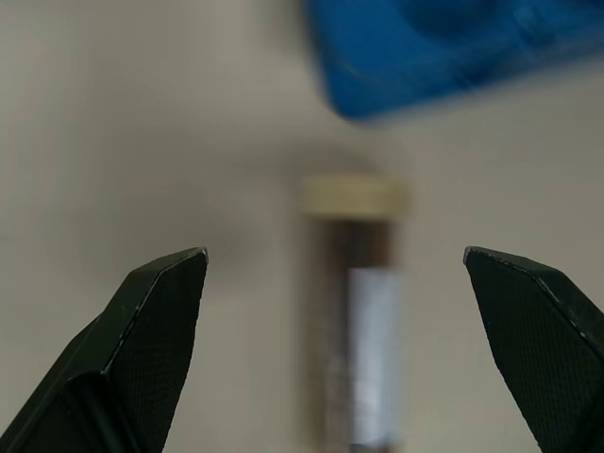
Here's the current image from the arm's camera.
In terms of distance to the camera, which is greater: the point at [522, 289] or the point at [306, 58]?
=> Between the point at [306, 58] and the point at [522, 289], the one that lies farther from the camera is the point at [306, 58].
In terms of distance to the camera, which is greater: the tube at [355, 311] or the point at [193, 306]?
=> Between the point at [193, 306] and the tube at [355, 311], the one that lies farther from the camera is the tube at [355, 311].
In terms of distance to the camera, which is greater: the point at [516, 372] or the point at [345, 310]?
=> Between the point at [345, 310] and the point at [516, 372], the one that lies farther from the camera is the point at [345, 310].
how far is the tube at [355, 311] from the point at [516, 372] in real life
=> The actual distance between the point at [516, 372] and the tube at [355, 311] is close to 6.1 cm.
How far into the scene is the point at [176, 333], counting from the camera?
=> Relative to the camera, the point at [176, 333] sits at a depth of 7.8 cm.
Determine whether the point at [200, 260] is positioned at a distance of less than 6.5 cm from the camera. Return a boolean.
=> False
